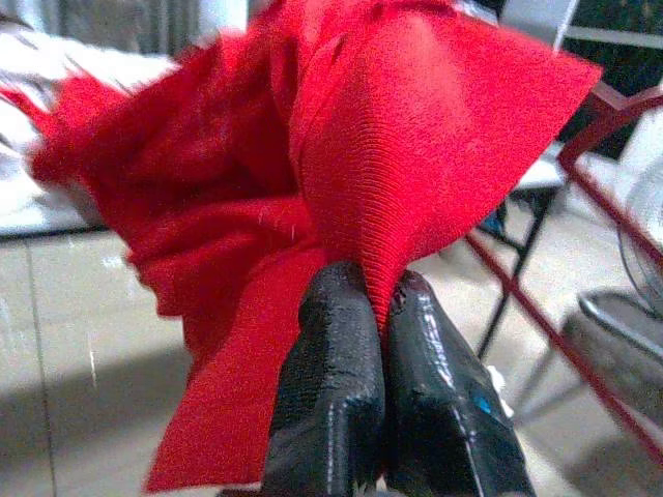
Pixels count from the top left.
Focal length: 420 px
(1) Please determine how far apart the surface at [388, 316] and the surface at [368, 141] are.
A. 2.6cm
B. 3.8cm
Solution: B
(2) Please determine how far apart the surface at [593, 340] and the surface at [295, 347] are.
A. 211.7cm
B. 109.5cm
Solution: B
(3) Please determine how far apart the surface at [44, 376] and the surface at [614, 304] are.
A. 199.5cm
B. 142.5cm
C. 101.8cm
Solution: B
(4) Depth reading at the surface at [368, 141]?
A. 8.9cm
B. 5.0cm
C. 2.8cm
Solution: A
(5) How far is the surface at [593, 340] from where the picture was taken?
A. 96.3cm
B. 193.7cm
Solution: A
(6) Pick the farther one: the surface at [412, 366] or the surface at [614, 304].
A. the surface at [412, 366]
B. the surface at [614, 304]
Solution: B
